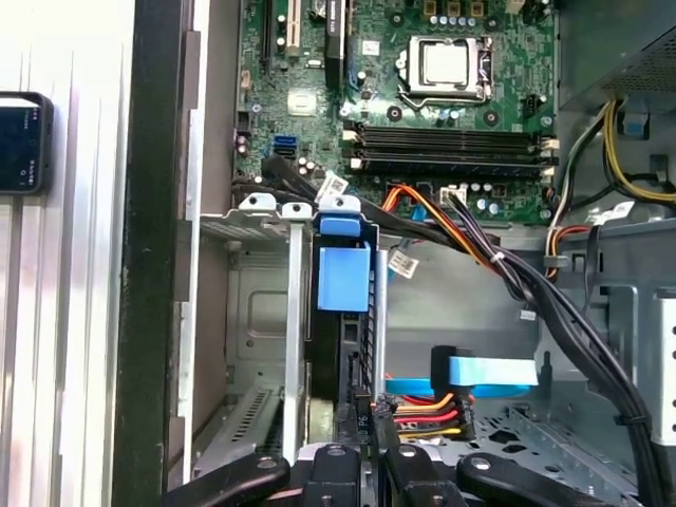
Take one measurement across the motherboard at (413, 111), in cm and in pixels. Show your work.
True size: about 24.2 cm
Endpoints: (238, 111), (554, 111)
Size in pixels = 554 - 238 = 316 px
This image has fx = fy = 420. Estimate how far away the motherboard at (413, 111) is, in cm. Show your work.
Distance = focal length * true size / size in pixels = 420 * 24.2 / 316 = 32.2 cm
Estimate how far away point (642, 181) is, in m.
0.331
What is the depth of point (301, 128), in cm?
31.6
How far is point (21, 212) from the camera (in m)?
0.325
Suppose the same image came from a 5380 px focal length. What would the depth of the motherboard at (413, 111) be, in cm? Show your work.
Distance = focal length * true size / size in pixels = 5380 * 24.2 / 316 = 412.0 cm
